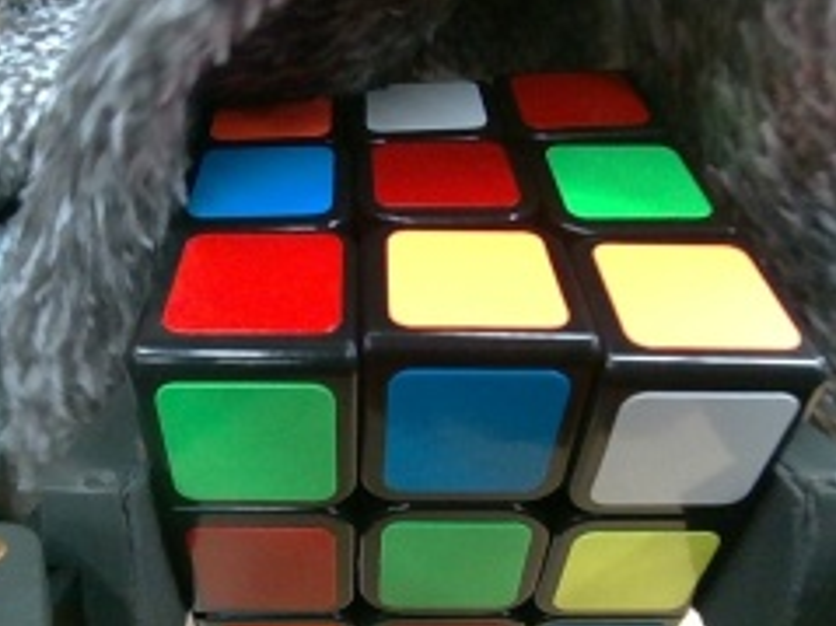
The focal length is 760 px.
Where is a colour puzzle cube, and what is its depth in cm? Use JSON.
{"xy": [477, 368], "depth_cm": 6.6}
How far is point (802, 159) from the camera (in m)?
0.102
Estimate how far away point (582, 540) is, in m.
0.080
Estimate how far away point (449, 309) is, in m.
0.068
